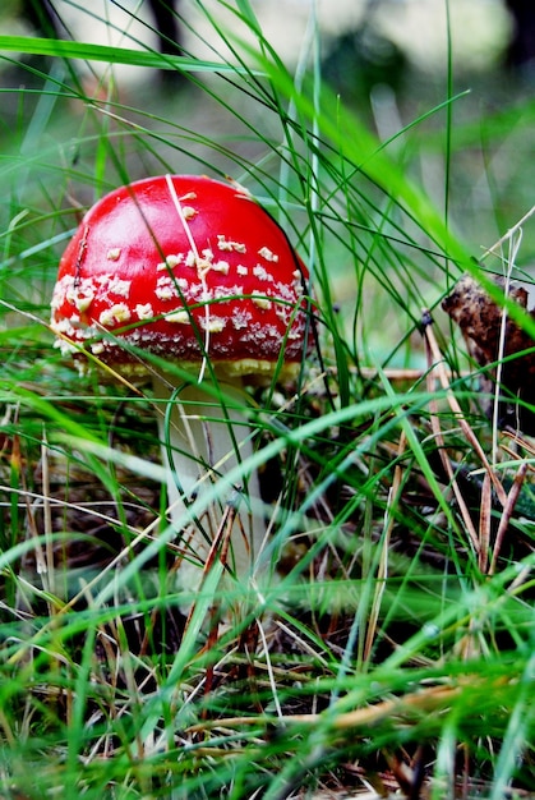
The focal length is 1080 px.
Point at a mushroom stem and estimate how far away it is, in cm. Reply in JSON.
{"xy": [201, 465], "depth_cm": 35.4}
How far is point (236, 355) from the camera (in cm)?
32.0
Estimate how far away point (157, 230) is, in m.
0.315
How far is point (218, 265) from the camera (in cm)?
31.2
